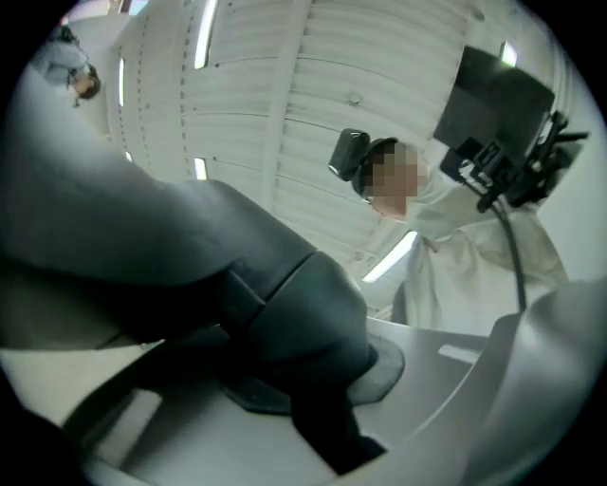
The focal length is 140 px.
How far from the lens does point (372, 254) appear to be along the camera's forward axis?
202.2 centimetres

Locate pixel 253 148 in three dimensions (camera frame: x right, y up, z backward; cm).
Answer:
(-63.5, 119.2, -161.5)

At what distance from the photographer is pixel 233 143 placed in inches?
63.82

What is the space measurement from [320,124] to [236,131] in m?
1.09

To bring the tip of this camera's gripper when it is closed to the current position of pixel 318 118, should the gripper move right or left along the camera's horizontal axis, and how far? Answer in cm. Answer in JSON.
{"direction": "right", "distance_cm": 15.3}

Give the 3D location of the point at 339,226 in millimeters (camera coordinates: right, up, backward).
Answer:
(529, 206, -2045)

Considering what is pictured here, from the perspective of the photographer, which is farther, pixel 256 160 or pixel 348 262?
pixel 348 262

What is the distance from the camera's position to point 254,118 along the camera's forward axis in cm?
135.1

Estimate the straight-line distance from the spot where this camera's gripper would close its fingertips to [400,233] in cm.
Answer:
208.5

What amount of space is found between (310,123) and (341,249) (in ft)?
5.97

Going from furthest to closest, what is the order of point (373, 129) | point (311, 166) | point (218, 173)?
point (218, 173) > point (311, 166) > point (373, 129)

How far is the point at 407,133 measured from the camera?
1.04 m

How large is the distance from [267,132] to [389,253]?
207.0cm

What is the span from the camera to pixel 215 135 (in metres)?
1.58

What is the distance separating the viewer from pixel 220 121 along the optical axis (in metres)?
1.44

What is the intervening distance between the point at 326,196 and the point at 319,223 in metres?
0.45

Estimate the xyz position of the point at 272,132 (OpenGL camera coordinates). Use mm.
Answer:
(-329, 1184, -1332)

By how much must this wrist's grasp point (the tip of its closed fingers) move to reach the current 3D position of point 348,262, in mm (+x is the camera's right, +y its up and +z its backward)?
(807, -340, -2355)

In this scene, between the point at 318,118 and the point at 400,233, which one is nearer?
the point at 318,118

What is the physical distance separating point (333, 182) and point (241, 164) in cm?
130.8

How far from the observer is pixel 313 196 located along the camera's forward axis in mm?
1865

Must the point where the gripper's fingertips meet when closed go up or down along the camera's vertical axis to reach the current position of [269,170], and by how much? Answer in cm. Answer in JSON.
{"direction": "up", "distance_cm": 93.7}

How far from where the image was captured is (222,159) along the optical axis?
181.9 cm

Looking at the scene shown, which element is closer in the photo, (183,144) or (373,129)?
(373,129)

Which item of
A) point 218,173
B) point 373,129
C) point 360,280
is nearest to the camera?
point 373,129

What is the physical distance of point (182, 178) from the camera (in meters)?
2.13

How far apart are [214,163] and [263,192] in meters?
1.02
